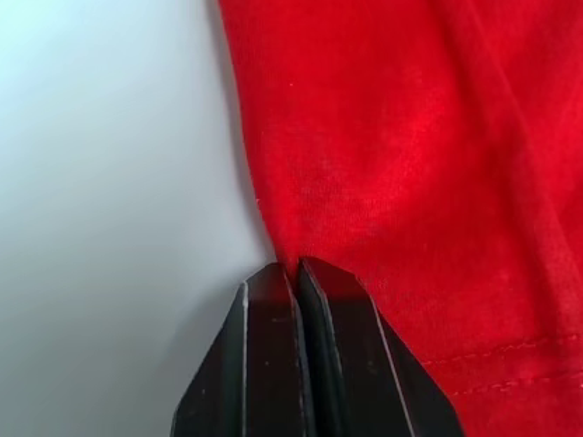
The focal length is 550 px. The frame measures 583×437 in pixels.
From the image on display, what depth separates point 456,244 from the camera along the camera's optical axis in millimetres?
100

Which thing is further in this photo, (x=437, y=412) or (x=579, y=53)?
(x=579, y=53)

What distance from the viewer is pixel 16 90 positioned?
0.10 m

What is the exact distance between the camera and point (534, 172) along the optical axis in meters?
0.10

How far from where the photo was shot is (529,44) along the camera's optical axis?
111 mm

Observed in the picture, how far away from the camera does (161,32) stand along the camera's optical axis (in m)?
0.11

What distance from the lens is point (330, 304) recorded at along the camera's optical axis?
0.253 feet

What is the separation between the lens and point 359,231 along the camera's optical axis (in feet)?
0.33

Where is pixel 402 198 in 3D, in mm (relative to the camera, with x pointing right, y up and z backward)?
(20, 4, -102)

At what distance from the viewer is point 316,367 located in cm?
7.1

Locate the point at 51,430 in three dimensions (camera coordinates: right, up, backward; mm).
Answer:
(-40, -35, -88)

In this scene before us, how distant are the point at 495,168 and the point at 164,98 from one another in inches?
2.52

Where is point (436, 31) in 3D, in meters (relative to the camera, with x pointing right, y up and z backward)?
(0.029, 0.038, -0.111)

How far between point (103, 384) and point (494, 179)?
0.259 feet

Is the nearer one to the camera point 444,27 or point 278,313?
point 278,313

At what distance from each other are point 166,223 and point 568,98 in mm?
81

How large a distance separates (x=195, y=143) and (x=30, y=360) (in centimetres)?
4.8

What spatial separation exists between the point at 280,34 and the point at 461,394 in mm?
73

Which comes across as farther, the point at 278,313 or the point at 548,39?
the point at 548,39

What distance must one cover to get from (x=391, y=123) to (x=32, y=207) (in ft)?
0.23

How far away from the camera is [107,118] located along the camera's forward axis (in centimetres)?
10.4
